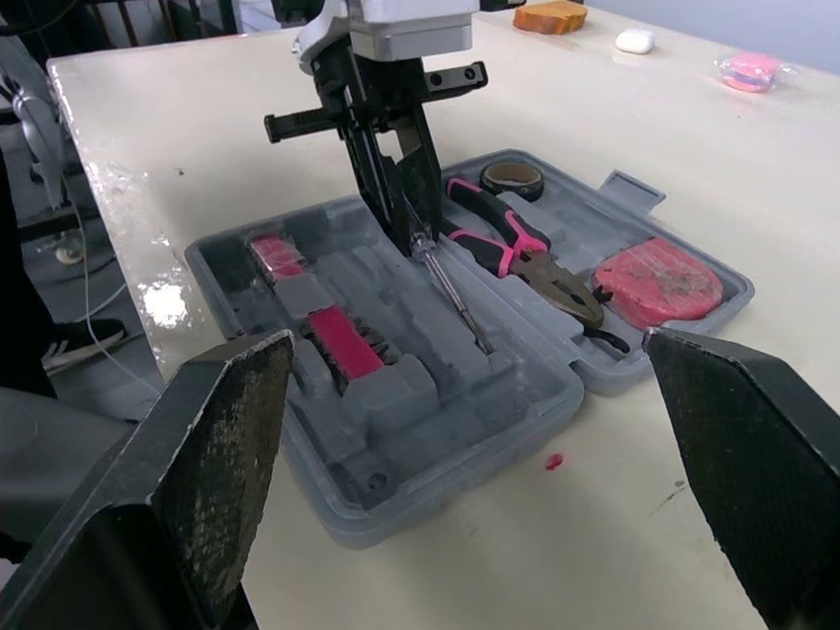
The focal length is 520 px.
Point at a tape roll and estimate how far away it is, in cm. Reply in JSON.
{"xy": [511, 177], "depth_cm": 34.9}
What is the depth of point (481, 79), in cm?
26.4
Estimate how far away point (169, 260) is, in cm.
32.3
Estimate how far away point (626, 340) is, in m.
0.26
